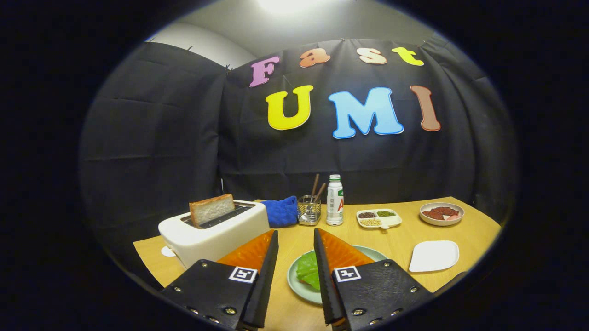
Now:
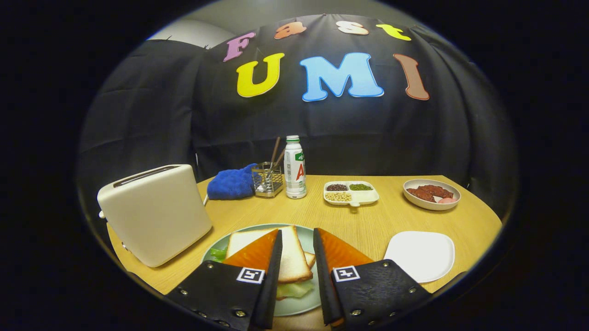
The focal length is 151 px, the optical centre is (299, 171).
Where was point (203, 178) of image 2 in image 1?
hidden
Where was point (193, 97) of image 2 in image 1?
[220, 122]
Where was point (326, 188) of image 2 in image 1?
[358, 216]
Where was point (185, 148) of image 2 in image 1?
[212, 173]
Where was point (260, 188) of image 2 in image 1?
[303, 218]
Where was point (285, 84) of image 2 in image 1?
[315, 119]
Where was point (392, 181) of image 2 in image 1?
[410, 206]
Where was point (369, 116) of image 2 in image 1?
[391, 151]
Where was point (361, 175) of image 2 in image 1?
[385, 203]
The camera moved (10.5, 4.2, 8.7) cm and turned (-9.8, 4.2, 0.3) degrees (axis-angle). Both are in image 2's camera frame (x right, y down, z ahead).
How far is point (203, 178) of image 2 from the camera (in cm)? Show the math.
Match in image 1: hidden, so can't triangulate
Depth by eye: about 96.9 cm
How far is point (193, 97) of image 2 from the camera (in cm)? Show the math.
Match in image 1: (220, 122)
Lens distortion: too large to triangulate
Depth by eye: about 79.7 cm
